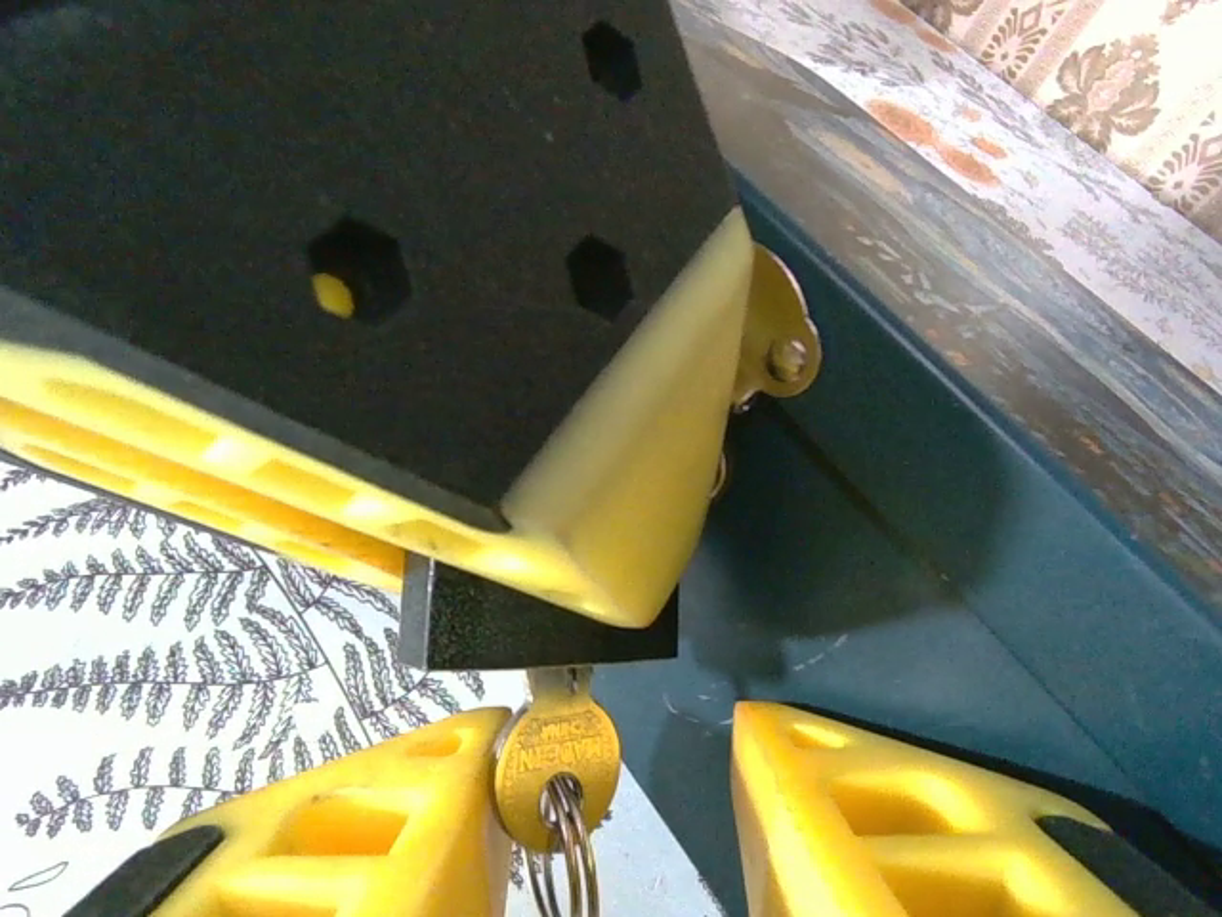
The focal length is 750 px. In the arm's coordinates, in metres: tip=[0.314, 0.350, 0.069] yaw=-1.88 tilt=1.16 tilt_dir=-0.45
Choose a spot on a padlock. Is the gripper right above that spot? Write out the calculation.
Padlock: pixel (537, 625)
Where the gripper would land: (626, 742)
Error right in the picture ≈ -0.016 m
Error up in the picture ≈ 0.002 m
Picture right, in the arm's axes = (cos(yaw), sin(yaw)) = (cos(-1.88), sin(-1.88)) = (-0.304, -0.953)
Picture up, in the arm's axes = (-sin(yaw), cos(yaw)) = (0.953, -0.304)
Move = error right * picture right + error up * picture up = -0.016 * (-0.304, -0.953) + 0.002 * (0.953, -0.304) = (0.007, 0.015) m
Goal = tip + move = (0.314, 0.350) + (0.007, 0.015) = (0.321, 0.365) m
Length of the move = sqrt(0.007^2 + 0.015^2) = 0.017 m
Lined up (within 0.02 m)? 0.017 < 0.02, so yes
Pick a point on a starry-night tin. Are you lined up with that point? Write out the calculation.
Starry-night tin: pixel (917, 574)
Where the gripper would land: (626, 742)
Error right in the picture ≈ 0.022 m
Error up in the picture ≈ 0.008 m
Picture right, in the arm's axes = (cos(yaw), sin(yaw)) = (cos(-1.88), sin(-1.88)) = (-0.304, -0.953)
Picture up, in the arm's axes = (-sin(yaw), cos(yaw)) = (0.953, -0.304)
Move = error right * picture right + error up * picture up = 0.022 * (-0.304, -0.953) + 0.008 * (0.953, -0.304) = (0.001, -0.023) m
Goal = tip + move = (0.314, 0.350) + (0.001, -0.023) = (0.315, 0.327) m
Length of the move = sqrt(0.001^2 + (-0.023)^2) = 0.023 m
Lined up (within 0.02 m)? 0.023 >= 0.02, so no
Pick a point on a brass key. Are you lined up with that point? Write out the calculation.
Brass key: pixel (554, 746)
Where the gripper would land: (626, 742)
Error right in the picture ≈ -0.011 m
Error up in the picture ≈ -0.005 m
Picture right, in the arm's axes = (cos(yaw), sin(yaw)) = (cos(-1.88), sin(-1.88)) = (-0.304, -0.953)
Picture up, in the arm's axes = (-sin(yaw), cos(yaw)) = (0.953, -0.304)
Move = error right * picture right + error up * picture up = -0.011 * (-0.304, -0.953) + (-0.005) * (0.953, -0.304) = (-0.001, 0.012) m
Goal = tip + move = (0.314, 0.350) + (-0.001, 0.012) = (0.313, 0.362) m
Length of the move = sqrt((-0.001)^2 + 0.012^2) = 0.012 m
Lined up (within 0.02 m)? 0.012 < 0.02, so yes
